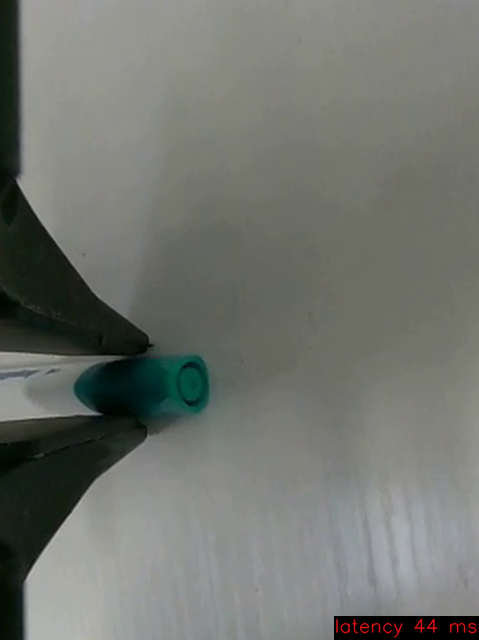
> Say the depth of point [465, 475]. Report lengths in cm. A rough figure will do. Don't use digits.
Ten centimetres.
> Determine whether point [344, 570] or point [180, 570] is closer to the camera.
Point [344, 570].
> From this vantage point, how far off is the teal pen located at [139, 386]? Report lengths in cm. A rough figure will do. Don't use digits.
Thirteen centimetres.
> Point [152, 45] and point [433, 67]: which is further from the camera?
Point [152, 45].
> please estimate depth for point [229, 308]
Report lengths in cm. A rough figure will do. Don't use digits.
Thirteen centimetres.
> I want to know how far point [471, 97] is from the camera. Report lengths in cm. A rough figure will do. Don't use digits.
Eleven centimetres.
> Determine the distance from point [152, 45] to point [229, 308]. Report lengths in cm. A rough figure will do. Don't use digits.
Six centimetres.
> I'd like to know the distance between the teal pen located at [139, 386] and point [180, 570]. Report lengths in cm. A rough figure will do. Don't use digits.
Four centimetres.
